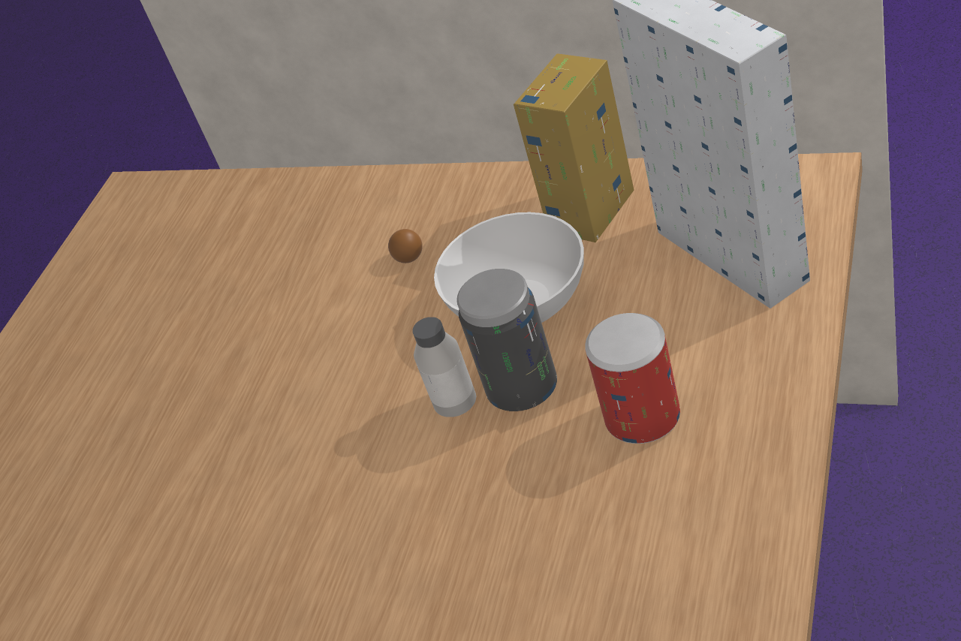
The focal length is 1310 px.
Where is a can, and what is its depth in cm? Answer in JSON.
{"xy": [633, 377], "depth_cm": 118.6}
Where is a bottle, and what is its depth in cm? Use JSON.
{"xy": [442, 368], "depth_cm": 129.1}
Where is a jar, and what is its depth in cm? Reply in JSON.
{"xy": [507, 339], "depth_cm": 124.5}
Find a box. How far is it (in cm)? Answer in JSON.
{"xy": [718, 139], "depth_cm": 123.7}
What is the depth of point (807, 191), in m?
1.453
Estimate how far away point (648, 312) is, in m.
1.377
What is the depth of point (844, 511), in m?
1.978
